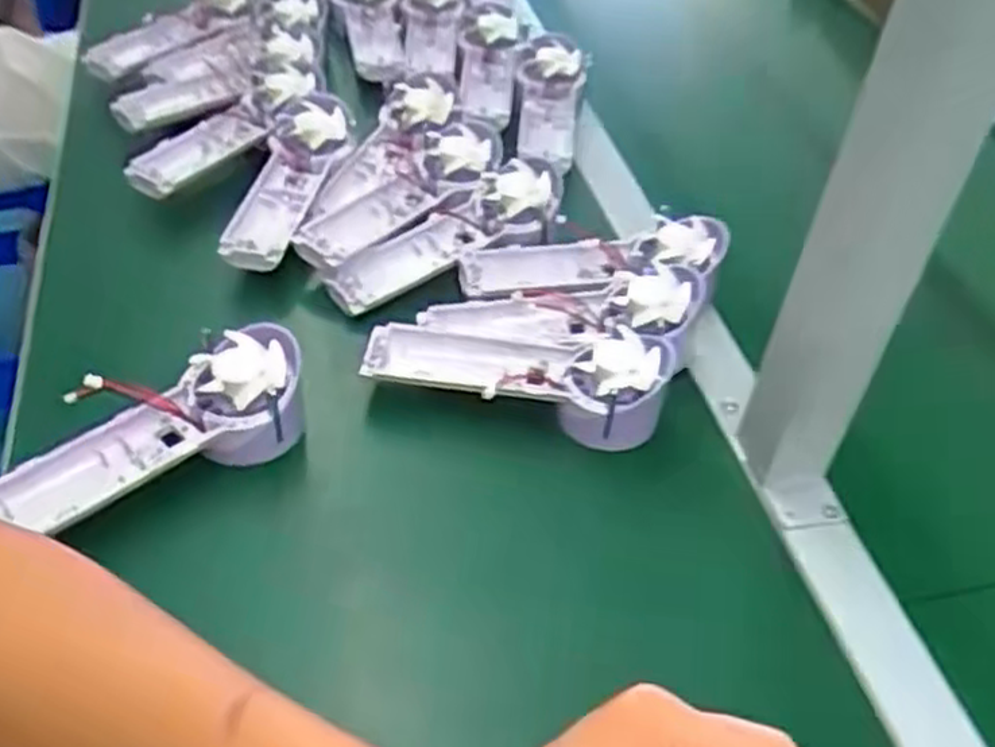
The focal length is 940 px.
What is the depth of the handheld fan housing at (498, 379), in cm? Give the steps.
Opposite edges: (358, 373), (668, 389)
Actual size ≈ 18.2 cm
Apparent size = √((668 − 358)² + (389 − 373)²) = 310 px
Distance from the camera = focal length × actual size ÷ apparent size = 940 × 18.2 ÷ 310 = 55.2 cm
